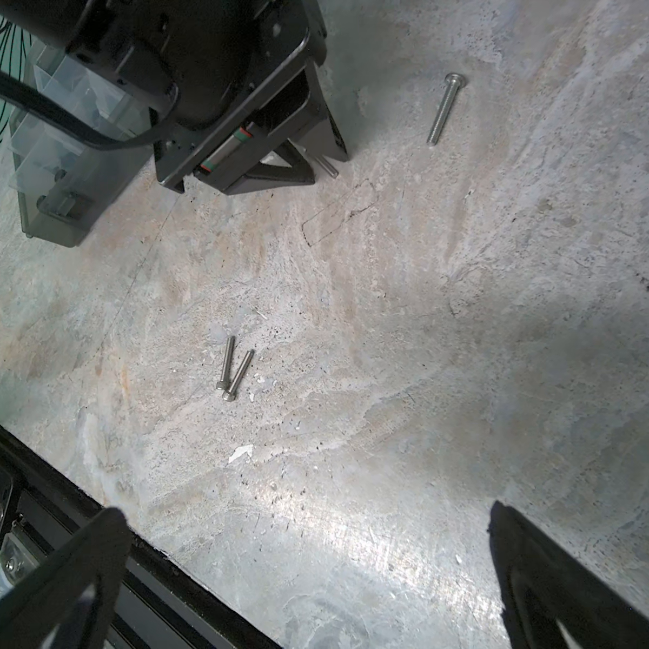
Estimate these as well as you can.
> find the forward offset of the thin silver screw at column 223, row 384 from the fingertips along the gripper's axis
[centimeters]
14.8 centimeters.
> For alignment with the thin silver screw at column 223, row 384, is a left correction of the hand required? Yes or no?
Yes.
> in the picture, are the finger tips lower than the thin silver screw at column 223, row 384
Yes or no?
Yes.
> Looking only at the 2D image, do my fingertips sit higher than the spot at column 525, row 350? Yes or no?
No.
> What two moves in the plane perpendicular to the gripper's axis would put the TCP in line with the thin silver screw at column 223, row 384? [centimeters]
Left by 5.4 centimeters, then down by 6.3 centimeters.
